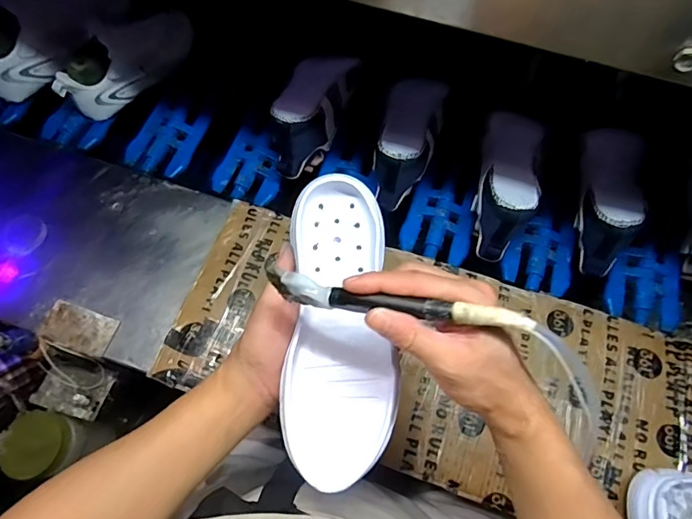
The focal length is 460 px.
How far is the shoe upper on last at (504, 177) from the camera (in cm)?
60.6
